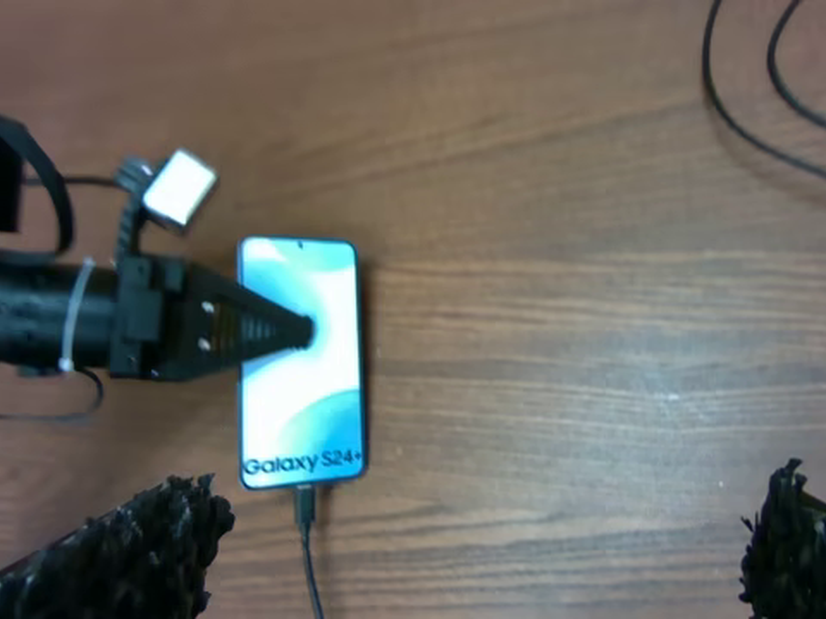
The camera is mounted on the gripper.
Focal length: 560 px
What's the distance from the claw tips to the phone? around 28.5 cm
